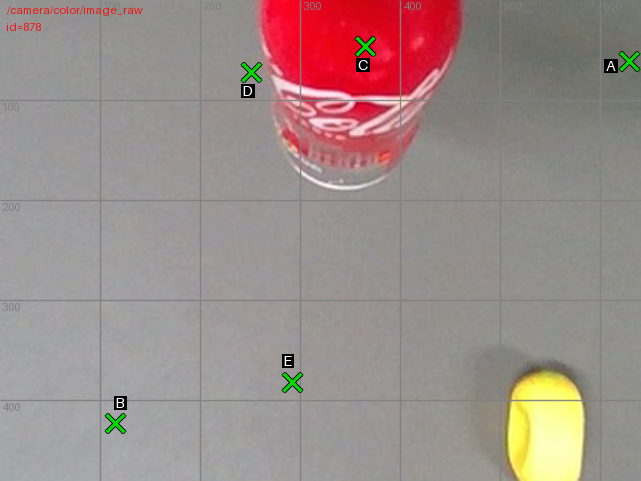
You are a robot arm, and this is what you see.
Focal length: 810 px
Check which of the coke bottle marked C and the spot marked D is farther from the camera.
The spot marked D
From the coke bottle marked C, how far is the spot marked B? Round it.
48 cm
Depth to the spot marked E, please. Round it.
59 cm
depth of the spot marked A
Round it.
61 cm
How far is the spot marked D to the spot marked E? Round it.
24 cm
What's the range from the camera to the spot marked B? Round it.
59 cm
